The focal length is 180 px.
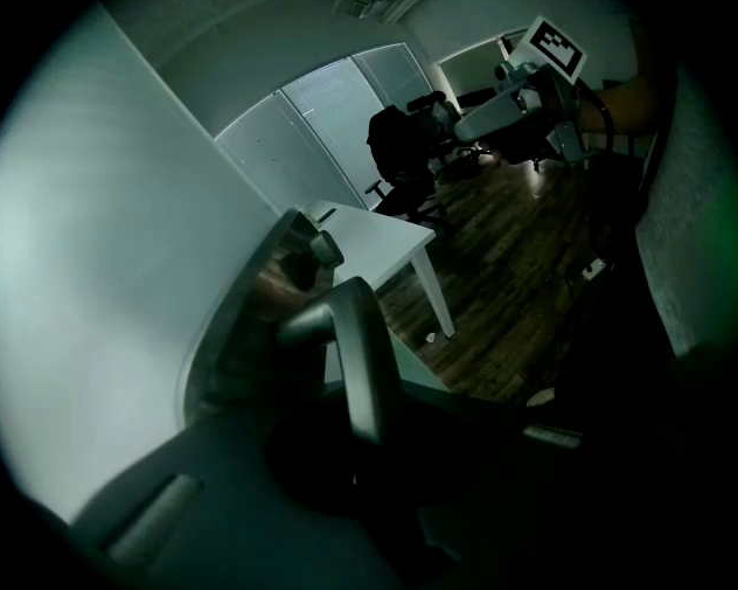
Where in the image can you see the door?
(101, 231)

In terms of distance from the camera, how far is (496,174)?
162.9 cm

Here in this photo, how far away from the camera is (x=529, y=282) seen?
0.874 meters

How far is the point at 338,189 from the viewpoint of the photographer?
2290 mm

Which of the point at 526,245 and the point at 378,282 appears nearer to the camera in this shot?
the point at 378,282

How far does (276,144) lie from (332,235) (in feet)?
6.488

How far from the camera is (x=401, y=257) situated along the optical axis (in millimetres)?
486

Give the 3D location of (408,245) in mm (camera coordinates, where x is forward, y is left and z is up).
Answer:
(500, -115, 145)

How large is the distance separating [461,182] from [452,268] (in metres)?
1.503

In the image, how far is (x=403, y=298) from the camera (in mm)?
1349

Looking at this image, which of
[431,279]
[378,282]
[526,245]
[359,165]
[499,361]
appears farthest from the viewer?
[359,165]

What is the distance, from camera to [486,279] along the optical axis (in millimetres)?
1055

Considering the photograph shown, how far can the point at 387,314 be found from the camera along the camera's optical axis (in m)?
1.342

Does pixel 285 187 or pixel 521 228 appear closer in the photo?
pixel 521 228

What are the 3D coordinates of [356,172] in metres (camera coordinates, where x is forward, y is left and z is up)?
(2.243, 0.173, 1.790)

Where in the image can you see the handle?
(357, 348)

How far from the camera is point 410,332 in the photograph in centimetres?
114.9

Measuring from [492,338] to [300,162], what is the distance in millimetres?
2725

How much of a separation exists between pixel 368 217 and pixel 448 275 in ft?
2.598
